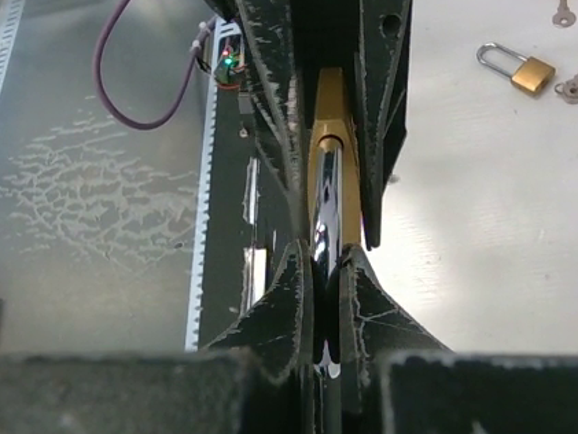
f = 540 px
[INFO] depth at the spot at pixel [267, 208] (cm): 52.5
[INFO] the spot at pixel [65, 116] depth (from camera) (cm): 69.2
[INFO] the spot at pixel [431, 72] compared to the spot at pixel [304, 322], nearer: spot at pixel [304, 322]
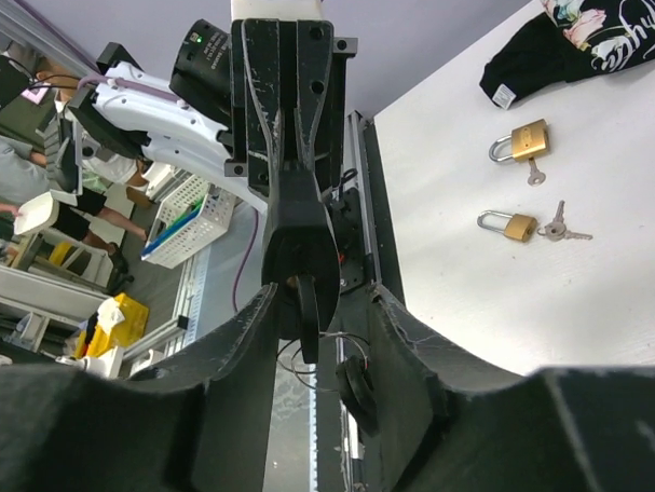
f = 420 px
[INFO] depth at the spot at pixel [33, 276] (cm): 331.5
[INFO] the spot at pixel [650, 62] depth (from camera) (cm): 46.3
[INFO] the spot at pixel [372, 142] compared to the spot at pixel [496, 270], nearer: spot at pixel [496, 270]
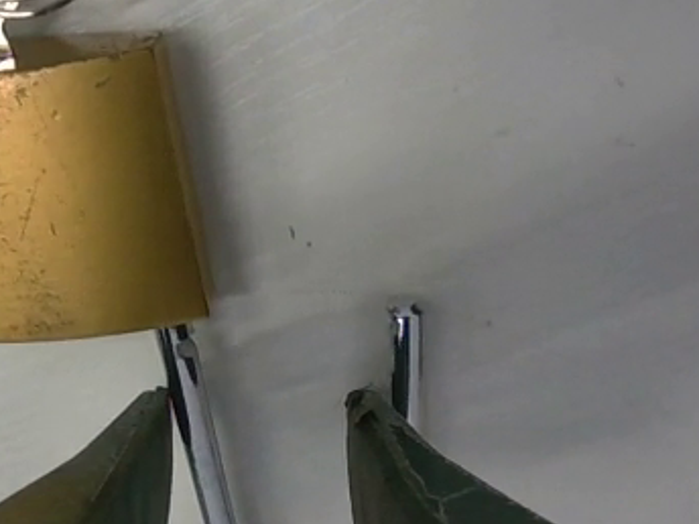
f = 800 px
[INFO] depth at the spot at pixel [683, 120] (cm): 12.4
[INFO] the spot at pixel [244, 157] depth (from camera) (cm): 12.7
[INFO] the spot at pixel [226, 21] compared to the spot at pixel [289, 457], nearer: spot at pixel [226, 21]
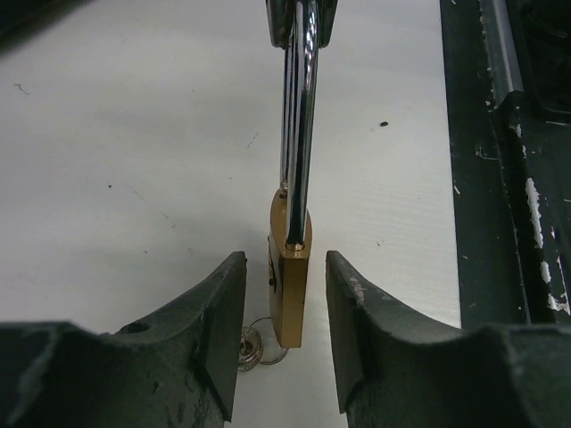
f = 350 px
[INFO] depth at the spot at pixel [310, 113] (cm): 10.2
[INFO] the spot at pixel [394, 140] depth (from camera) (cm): 23.1
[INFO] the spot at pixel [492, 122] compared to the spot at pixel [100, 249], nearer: spot at pixel [100, 249]
